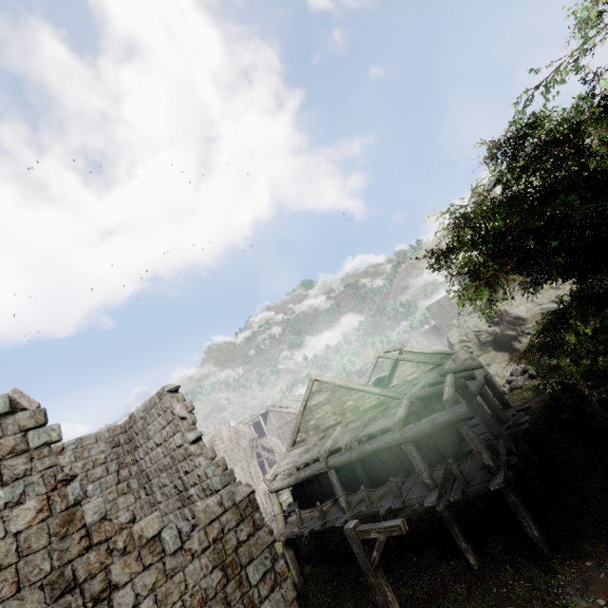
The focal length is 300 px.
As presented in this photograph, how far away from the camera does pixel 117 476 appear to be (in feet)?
36.2

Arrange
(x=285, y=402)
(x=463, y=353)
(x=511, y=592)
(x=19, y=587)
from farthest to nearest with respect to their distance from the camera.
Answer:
(x=285, y=402)
(x=463, y=353)
(x=511, y=592)
(x=19, y=587)

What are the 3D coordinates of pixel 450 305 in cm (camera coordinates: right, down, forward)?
(3446, 33, 7138)

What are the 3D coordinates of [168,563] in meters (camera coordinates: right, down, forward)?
(-2.79, 5.35, 6.26)

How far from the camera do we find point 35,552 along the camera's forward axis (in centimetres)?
516

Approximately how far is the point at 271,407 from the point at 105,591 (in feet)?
135

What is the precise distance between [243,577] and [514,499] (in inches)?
347

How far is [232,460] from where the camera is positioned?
32.6 m

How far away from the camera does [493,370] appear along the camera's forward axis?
2909 centimetres

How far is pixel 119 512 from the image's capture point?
10.5 metres

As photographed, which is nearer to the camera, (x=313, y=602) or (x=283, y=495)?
(x=313, y=602)

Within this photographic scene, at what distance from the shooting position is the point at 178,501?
9.88m

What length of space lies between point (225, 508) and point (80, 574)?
119 inches

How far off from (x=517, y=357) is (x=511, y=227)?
551 cm

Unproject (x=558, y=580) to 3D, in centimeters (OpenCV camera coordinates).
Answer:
(704, 767, 842)

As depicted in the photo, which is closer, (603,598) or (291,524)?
(603,598)

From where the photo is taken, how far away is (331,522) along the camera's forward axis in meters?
13.9

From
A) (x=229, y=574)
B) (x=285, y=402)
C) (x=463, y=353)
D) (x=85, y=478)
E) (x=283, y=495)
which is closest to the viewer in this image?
(x=229, y=574)

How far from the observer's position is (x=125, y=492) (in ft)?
35.9

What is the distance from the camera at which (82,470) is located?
10.5 m

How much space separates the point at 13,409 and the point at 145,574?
13.5 feet

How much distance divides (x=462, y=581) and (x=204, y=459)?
9.55m

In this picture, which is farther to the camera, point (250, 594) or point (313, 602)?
point (313, 602)
